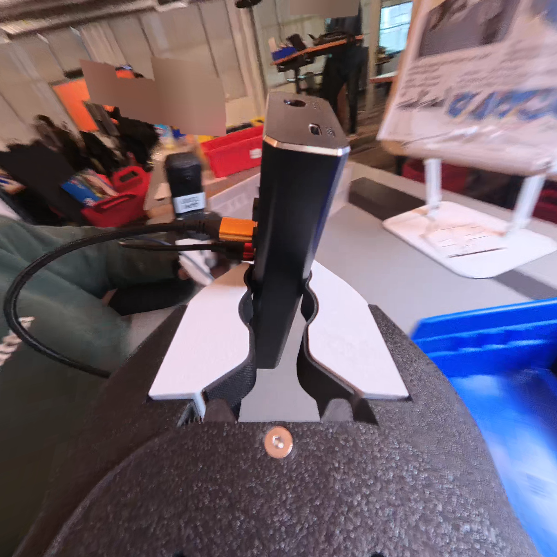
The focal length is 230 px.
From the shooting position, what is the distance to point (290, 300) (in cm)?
11.1

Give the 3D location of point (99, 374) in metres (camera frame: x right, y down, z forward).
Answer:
(-0.227, 0.121, 0.296)

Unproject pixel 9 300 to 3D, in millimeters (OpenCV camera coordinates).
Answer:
(-199, 16, 173)

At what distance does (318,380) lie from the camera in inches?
2.75

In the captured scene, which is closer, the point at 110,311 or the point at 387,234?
the point at 110,311

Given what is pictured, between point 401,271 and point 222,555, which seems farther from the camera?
point 401,271

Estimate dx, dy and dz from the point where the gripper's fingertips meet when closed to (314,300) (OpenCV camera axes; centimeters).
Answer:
(1.5, 1.8, -4.8)

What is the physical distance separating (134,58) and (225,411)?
716.6 centimetres

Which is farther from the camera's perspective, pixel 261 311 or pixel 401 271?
pixel 401 271

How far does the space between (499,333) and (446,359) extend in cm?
5.1

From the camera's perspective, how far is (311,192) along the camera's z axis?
74 millimetres

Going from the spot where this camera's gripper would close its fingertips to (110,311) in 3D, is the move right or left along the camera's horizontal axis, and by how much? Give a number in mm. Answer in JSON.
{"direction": "left", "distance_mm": 298}

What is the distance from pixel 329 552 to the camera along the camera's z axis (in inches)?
1.45

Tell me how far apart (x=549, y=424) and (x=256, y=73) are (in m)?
6.587

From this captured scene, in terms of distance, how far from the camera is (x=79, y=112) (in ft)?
14.614

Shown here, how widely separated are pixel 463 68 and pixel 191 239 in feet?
1.429

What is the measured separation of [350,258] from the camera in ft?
1.492

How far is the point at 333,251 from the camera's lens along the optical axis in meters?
0.479

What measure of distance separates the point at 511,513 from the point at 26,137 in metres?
7.227

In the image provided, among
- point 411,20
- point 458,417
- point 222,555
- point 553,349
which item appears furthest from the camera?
point 411,20

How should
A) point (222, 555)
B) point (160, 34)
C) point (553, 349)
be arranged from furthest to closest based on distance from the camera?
point (160, 34) > point (553, 349) > point (222, 555)

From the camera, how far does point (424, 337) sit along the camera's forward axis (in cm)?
22.3

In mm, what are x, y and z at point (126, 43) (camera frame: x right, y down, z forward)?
(-3019, -4680, 4645)

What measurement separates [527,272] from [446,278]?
0.110m

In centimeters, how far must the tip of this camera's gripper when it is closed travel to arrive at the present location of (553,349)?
30.1

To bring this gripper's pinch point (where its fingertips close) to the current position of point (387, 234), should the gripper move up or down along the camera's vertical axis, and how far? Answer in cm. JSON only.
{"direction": "up", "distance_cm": 8.4}

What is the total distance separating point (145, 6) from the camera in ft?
14.604
